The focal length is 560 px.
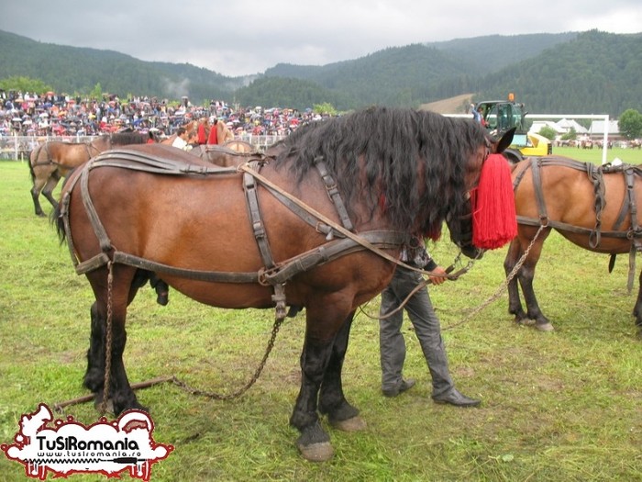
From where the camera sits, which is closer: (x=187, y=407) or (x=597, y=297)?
(x=187, y=407)

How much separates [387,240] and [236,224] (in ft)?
2.97

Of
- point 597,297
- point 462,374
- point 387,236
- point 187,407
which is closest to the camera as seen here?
point 387,236

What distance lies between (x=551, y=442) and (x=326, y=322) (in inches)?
68.2

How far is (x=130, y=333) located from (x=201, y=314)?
85 cm

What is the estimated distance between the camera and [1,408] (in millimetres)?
3885

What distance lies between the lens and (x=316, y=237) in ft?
10.8

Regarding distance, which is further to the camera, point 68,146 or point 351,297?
point 68,146

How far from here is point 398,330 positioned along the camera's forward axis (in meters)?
4.55

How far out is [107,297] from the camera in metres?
3.75

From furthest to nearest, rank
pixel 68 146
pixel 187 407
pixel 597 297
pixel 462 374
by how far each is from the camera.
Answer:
pixel 68 146
pixel 597 297
pixel 462 374
pixel 187 407

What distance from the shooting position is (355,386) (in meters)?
4.59

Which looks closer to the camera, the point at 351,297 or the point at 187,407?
the point at 351,297

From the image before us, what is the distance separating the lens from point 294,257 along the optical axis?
3285mm

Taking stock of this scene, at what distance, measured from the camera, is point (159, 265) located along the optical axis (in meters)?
3.47

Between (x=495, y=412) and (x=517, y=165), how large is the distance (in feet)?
10.8

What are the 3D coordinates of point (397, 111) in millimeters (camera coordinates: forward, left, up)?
(3480, -473, 799)

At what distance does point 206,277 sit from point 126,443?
1.04 m

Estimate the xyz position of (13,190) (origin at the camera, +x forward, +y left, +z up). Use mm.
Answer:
(16609, 9070, 1487)

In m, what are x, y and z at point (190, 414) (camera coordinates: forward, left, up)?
(4.04, 0.94, -1.24)

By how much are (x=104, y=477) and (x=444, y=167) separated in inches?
106

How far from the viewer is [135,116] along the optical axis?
44344 millimetres

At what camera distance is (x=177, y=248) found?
3443 mm
